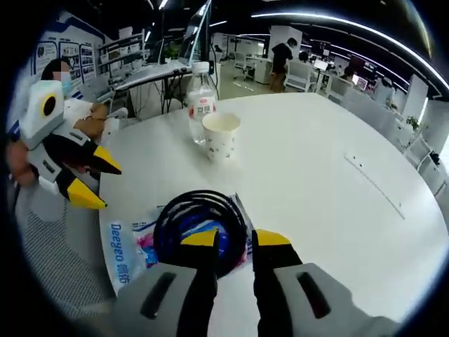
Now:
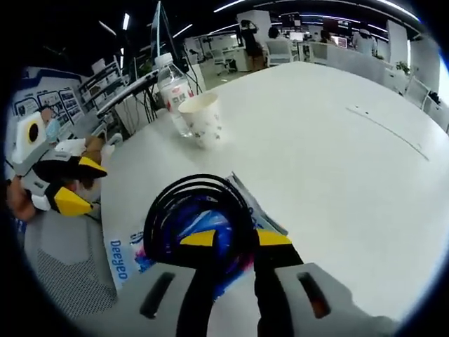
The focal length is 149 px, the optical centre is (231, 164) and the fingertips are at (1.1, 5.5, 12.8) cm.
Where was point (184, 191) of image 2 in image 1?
[194, 200]
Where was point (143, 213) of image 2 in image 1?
[149, 207]
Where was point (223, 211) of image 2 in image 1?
[223, 224]
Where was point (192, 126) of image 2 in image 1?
[210, 141]
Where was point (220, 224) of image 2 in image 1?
[220, 232]
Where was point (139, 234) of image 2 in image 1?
[142, 224]
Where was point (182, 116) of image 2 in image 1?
[203, 128]
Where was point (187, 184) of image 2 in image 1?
[196, 195]
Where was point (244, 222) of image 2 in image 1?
[240, 237]
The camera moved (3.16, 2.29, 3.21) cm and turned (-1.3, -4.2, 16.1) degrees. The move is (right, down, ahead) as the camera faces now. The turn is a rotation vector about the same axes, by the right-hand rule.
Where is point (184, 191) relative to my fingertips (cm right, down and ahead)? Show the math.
Match in image 1: (194, 200)
Lens distortion: small
Corrected for the turn = (194, 200) rotated by (1.3, 4.2, -16.1) degrees = (216, 203)
Disparity in x = 216 - 184 = 32 px
Pixels from centre = 216 - 231 = -15 px
Depth = (focal length * move right - pixels from centre * move ahead) / disparity = (149 * 3.16 - (-15) * 3.21) / 32 = (470.84 - (-48.15)) / 32 = 518.99 / 32 = 16.2 cm
Right of the camera ~ -5.3 cm
Down from the camera ~ 3.1 cm
From the fingertips = (right, down, depth) - fingertips = (-5.3, 3.1, 16.2) - (1.1, 5.5, 12.8) = (-6.4, -2.4, 3.4) cm
Between the fingers? no
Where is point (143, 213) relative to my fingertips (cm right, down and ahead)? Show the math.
Match in image 1: (149, 207)
Lens distortion: too large to triangulate
Estimated depth ~ 18.5 cm
Right of the camera ~ -13.1 cm
Down from the camera ~ 7.3 cm
From the fingertips = (right, down, depth) - fingertips = (-13.1, 7.3, 18.5) - (1.1, 5.5, 12.8) = (-14.2, 1.8, 5.7) cm
Between the fingers? no
